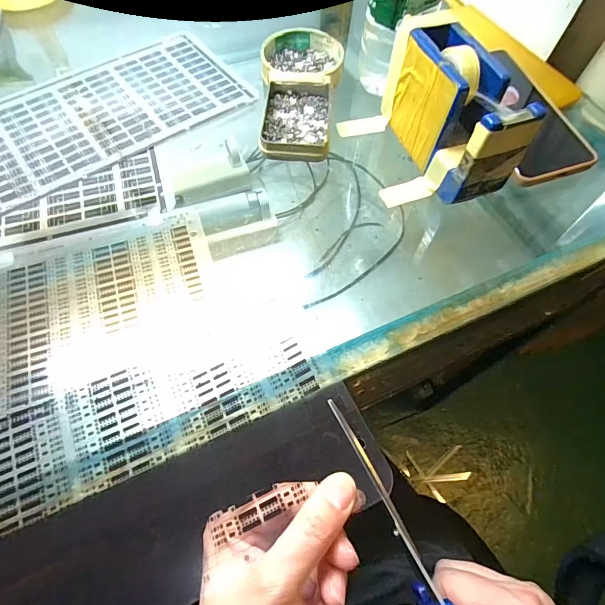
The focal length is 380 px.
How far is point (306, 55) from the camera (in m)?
0.377
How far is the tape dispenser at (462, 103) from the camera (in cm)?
30.6
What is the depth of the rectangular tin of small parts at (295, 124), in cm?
34.7
